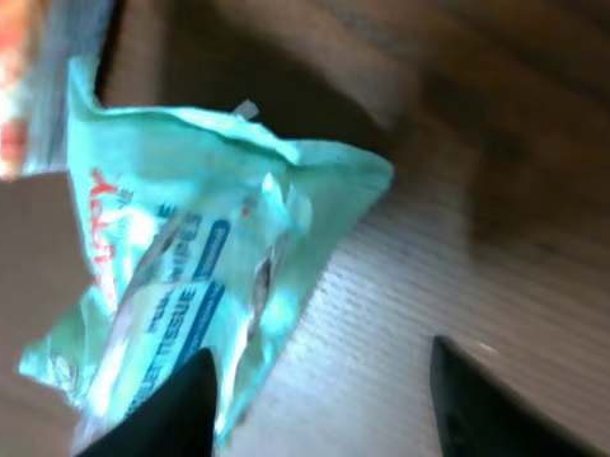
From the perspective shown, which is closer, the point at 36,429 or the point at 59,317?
the point at 59,317

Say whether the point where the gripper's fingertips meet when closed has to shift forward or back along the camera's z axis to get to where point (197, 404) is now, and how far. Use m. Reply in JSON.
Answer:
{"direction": "back", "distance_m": 0.024}

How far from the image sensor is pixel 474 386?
0.226ft

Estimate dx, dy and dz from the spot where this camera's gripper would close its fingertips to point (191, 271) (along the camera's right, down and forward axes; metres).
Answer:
(-0.028, -0.025, 0.000)

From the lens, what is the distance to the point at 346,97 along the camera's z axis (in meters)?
0.111

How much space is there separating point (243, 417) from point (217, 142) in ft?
0.375

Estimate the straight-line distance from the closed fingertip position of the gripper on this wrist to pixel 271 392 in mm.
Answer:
67

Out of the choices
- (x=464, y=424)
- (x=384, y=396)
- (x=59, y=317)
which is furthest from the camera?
(x=59, y=317)

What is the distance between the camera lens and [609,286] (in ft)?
0.356

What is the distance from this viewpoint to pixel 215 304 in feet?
0.327

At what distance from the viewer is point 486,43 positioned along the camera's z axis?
0.098m

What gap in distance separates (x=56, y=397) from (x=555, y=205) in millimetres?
217

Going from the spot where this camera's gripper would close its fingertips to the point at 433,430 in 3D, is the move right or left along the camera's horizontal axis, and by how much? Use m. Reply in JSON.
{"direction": "right", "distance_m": 0.024}

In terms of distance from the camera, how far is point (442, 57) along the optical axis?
0.101 m

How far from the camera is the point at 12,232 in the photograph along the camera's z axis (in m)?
0.163

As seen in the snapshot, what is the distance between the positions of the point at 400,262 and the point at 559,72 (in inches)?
2.47

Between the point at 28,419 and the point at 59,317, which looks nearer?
the point at 59,317

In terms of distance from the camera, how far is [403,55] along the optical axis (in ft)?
0.340

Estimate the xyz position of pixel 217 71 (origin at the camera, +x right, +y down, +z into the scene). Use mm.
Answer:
(-25, -45, 118)

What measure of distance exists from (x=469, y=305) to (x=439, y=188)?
0.037 metres

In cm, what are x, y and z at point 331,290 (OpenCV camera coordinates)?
(0.8, 2.0, 13.2)

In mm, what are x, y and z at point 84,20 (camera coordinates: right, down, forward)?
(-58, -55, 109)

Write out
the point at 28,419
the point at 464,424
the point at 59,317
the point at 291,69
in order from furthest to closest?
1. the point at 28,419
2. the point at 59,317
3. the point at 291,69
4. the point at 464,424

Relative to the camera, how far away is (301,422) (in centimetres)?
15.5

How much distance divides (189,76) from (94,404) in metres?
0.091

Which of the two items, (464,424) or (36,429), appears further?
(36,429)

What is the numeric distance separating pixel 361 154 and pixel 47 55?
83 millimetres
